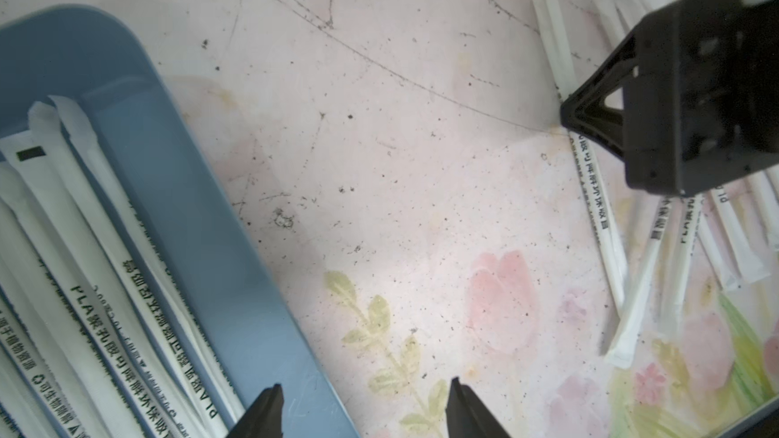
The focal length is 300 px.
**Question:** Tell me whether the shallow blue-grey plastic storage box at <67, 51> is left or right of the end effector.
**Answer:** Left.

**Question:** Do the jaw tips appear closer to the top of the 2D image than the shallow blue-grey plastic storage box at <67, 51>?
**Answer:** No.

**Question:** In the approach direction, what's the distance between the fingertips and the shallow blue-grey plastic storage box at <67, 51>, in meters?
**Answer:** 0.09 meters.

